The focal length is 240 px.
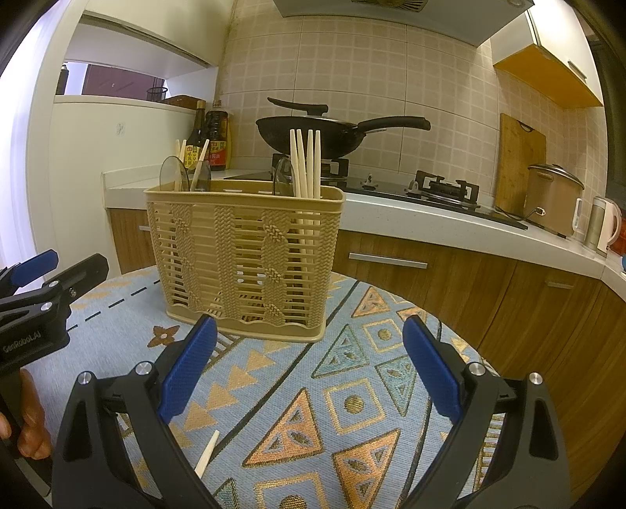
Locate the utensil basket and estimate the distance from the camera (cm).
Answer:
(245, 255), 19.9 cm

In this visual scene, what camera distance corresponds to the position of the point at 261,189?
243mm

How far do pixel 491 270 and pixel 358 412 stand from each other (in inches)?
16.17

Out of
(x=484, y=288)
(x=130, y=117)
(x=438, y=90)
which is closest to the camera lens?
(x=484, y=288)

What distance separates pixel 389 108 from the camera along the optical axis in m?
0.797

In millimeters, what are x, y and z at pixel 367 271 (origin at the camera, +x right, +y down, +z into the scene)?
(99, 31, 424)

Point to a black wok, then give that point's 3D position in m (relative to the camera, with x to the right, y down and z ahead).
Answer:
(313, 137), at (0.002, -0.111, 0.208)

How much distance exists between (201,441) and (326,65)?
44.26 inches

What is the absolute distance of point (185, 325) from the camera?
0.235 metres

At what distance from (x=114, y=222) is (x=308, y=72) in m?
0.895

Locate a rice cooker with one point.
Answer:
(552,204)

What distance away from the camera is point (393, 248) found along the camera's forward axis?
0.399m

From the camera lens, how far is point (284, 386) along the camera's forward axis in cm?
18.5

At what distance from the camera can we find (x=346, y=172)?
2.205 feet

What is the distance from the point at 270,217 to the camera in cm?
18.4

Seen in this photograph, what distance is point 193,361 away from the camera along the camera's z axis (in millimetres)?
77

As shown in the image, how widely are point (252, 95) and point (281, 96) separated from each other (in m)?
0.136

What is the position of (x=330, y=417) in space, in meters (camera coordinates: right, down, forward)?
(0.014, 0.129, 0.159)

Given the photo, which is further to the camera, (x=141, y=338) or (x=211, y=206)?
(x=141, y=338)

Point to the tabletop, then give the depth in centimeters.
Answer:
[352, 392], 18.4 centimeters

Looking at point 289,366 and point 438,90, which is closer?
point 289,366
